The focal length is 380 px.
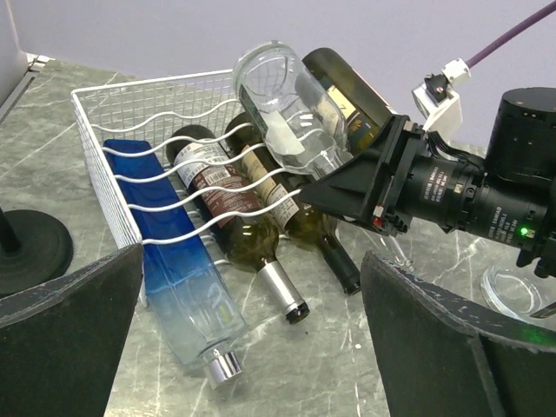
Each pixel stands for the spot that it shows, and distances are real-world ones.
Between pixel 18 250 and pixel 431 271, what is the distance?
0.537 meters

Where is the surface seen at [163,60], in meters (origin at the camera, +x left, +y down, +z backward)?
(0.201, -0.260, -0.652)

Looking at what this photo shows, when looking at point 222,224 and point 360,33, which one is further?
point 360,33

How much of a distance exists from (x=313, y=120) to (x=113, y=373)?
1.239ft

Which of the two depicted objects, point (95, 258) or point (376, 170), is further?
point (95, 258)

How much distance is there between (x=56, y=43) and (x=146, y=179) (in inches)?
16.31

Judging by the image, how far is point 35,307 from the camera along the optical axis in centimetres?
8.1

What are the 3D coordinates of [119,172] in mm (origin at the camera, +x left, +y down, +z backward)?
(183, -42, -426)

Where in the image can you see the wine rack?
[108, 114]

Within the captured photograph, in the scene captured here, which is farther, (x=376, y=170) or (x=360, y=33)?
(x=360, y=33)

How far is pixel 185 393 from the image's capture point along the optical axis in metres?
0.375

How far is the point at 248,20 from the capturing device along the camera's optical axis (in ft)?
1.973

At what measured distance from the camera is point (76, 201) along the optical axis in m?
0.479

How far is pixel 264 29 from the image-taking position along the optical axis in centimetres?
61.3

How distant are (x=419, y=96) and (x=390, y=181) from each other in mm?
93

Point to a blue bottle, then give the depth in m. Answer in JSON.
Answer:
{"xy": [178, 252], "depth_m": 0.389}

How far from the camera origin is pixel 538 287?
0.587m

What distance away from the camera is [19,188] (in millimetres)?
469

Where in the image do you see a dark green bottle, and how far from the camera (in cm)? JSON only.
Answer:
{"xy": [352, 87], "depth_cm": 47.6}

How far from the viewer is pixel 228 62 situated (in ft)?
2.152
